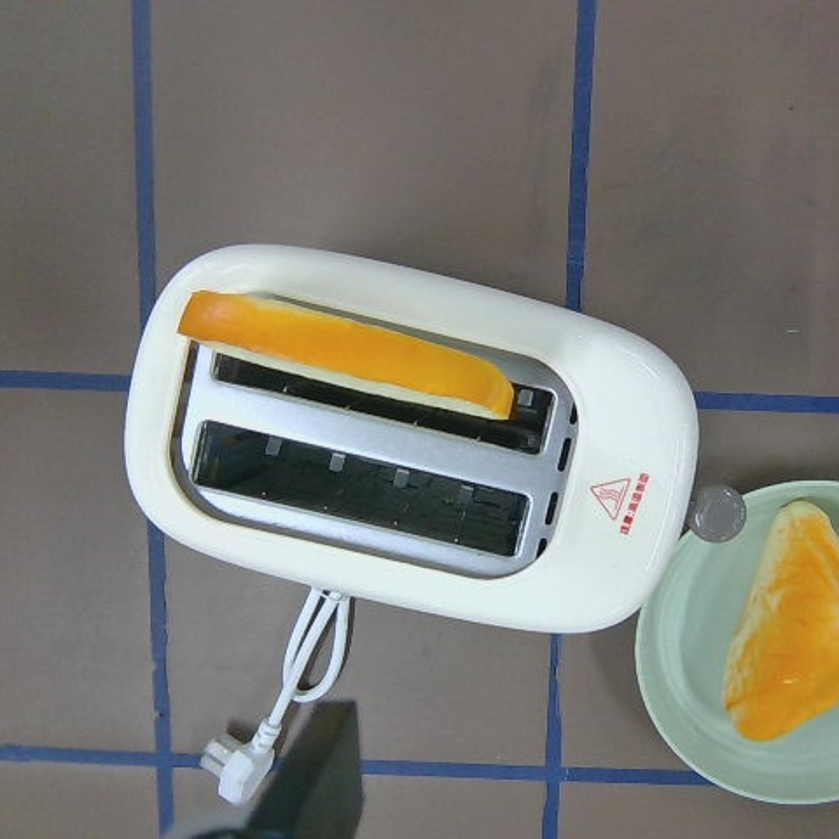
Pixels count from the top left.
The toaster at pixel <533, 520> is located 16.0 cm from the end effector's fingertips.
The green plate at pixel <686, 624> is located 34.6 cm from the end effector's fingertips.
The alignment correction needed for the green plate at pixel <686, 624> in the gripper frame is 7.5 cm right and 10.2 cm down.
